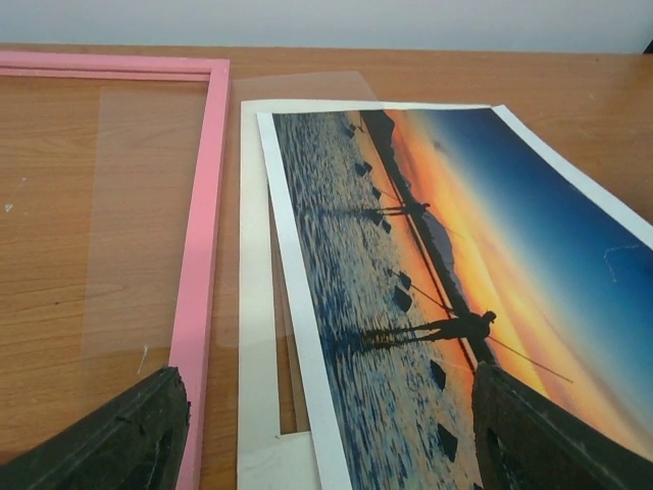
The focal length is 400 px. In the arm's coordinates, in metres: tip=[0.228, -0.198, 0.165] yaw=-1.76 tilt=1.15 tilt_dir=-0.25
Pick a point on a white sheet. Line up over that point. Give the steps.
White sheet: at (256, 307)
Going straight down, the gripper lands: below the image
Error right in the image ≈ -0.032 m
Error up in the image ≈ 0.118 m
Image right, in the arm's axes = (cos(yaw), sin(yaw)) = (cos(-1.76), sin(-1.76)) = (-0.188, -0.982)
Image up, in the arm's axes = (-sin(yaw), cos(yaw)) = (0.982, -0.188)
Move = error right * image right + error up * image up = -0.032 * (-0.188, -0.982) + 0.118 * (0.982, -0.188) = (0.122, 0.009) m
Target = tip + move = (0.228, -0.198) + (0.122, 0.009) = (0.350, -0.189) m
Length of the move = sqrt(0.122^2 + 0.009^2) = 0.122 m
Lined up before moving (within 0.02 m)? 0.122 >= 0.02, so no
